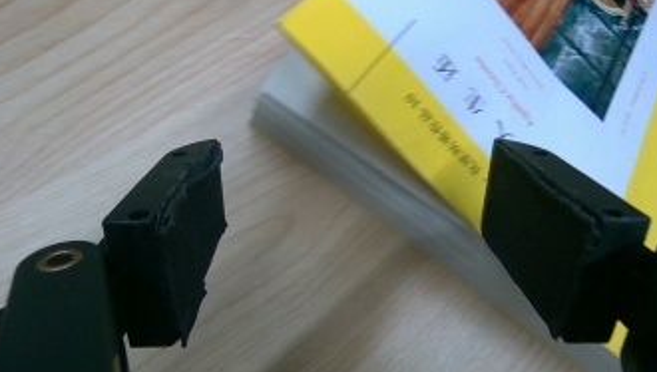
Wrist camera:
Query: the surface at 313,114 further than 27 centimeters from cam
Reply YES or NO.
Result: NO
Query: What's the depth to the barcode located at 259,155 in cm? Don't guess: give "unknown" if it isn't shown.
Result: unknown
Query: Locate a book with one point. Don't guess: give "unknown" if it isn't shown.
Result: 542,72
